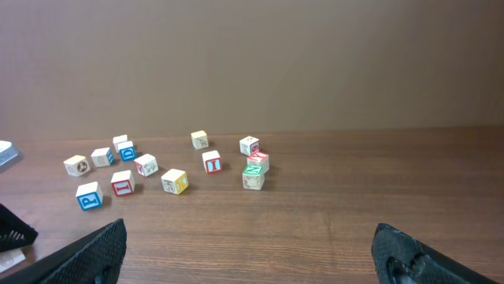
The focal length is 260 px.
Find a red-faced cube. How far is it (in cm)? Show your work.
Pixel: (213, 162)
Edges: (210, 151), (214, 172)
Size in the image = sqrt((214 - 210)^2 + (172 - 151)^2) = 21 px
True size: about 4.0 cm
Distance from the camera = focal length * true size / size in the image = 260 * 4.0 / 21 = 49.5 cm
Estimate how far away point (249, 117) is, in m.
0.621
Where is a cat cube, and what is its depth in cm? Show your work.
Pixel: (77, 166)
Edges: (67, 170), (86, 161)
Size in the image = sqrt((86 - 67)^2 + (170 - 161)^2) = 21 px
True size: about 4.0 cm
Distance from the camera = focal length * true size / size in the image = 260 * 4.0 / 21 = 49.5 cm
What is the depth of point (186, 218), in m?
0.375
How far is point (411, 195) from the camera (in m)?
0.381
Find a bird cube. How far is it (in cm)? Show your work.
Pixel: (174, 178)
Edges: (161, 181), (187, 181)
Size in the image = 187 - 161 = 26 px
True size: about 4.3 cm
Distance from the camera = focal length * true size / size in the image = 260 * 4.3 / 26 = 43.0 cm
